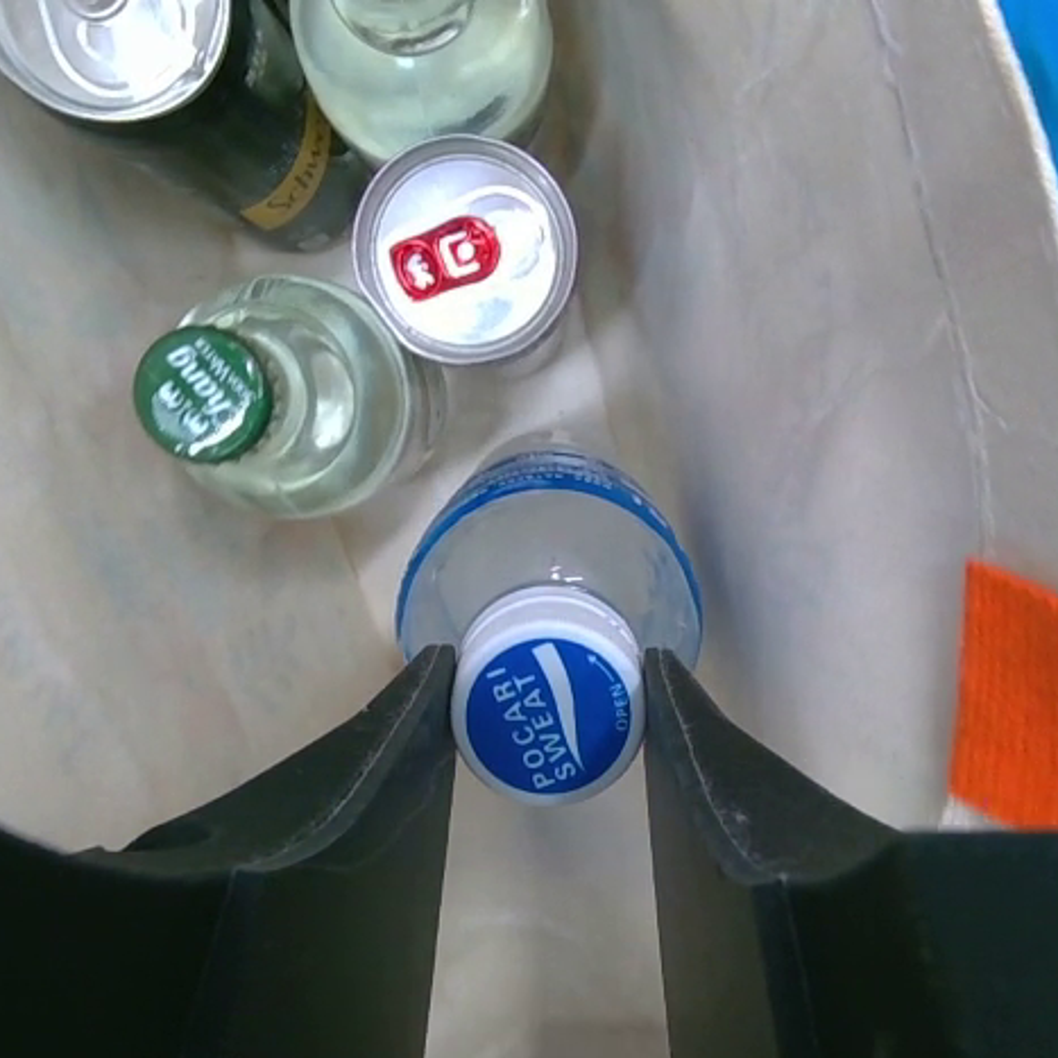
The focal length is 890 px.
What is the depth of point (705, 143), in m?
0.194
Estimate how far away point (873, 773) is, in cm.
16.1
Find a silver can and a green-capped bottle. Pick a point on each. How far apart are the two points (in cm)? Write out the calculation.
Silver can: at (465, 239), depth: about 20.4 cm
Green-capped bottle: at (295, 408), depth: about 19.0 cm
Offset in the image plane: about 5.4 cm
Depth offset = 20.4 - 19.0 = 1.4 cm
Distance = sqrt(offset in the image plane^2 + depth offset^2) = sqrt(5.4^2 + 1.4^2) = 5.6 cm
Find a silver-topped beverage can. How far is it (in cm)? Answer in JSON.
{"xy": [193, 84], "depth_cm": 18.3}
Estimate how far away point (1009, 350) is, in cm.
11.2
